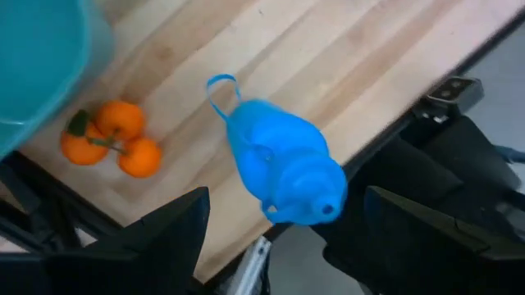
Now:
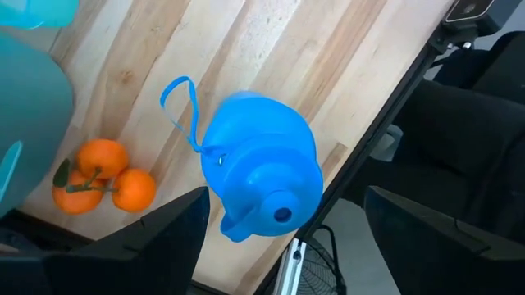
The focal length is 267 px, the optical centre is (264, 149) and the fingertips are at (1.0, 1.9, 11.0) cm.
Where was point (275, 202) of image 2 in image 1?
[323, 201]
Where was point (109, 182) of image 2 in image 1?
[117, 141]
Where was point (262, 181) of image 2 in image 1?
[309, 183]
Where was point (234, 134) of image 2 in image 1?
[273, 140]
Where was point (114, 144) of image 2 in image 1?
[137, 111]
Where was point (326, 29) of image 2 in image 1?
[342, 71]
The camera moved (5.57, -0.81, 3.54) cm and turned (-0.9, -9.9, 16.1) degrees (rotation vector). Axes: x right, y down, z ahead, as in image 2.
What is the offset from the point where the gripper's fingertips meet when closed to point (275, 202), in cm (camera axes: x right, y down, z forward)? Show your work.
In image 1: (323, 201)
Lens distortion: small
With the camera's turn undone = (323, 201) rotated by (0.9, 9.9, -16.1) degrees = (386, 174)
Shift in x = 386 - 275 = 111 px
Pixels from centre = 386 - 264 = 122 px
Depth = (focal length · move right - pixels from centre · move ahead) / shift = (267 · 5.57 - 122 · 3.54) / 111 = (1487.19 - 431.88) / 111 = 1055.31 / 111 = 9.5 cm
Right of the camera = (x - centre x) · depth / focal length = (275 - 264) · 9.5 / 267 = 0.4 cm
Down from the camera = (y - centre y) · depth / focal length = (202 - 149) · 9.5 / 267 = 1.9 cm
Offset = (right, down, depth) - fingertips = (0.4, 1.9, 9.5) - (1.0, 1.9, 11.0) = (-0.6, 0.0, -1.5) cm
Would the fingertips close on that exact spot? yes
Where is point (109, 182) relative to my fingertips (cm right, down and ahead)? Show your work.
In image 1: (117, 141)
Lens distortion: small
With the camera's turn undone = (117, 141) rotated by (0.9, 9.9, -16.1) degrees = (175, 169)
Shift in x = 175 - 109 = 66 px
Pixels from centre = 175 - 264 = -89 px
Depth = (focal length · move right - pixels from centre · move ahead) / shift = (267 · 5.57 - (-89) · 3.54) / 66 = (1487.19 - (-315.06)) / 66 = 1802.25 / 66 = 27.3 cm
Right of the camera ≈ -16.1 cm
Down from the camera ≈ 3.4 cm
Offset = (right, down, depth) - fingertips = (-16.1, 3.4, 27.3) - (1.0, 1.9, 11.0) = (-17.1, 1.5, 16.3) cm
Would the fingertips close on that exact spot? no
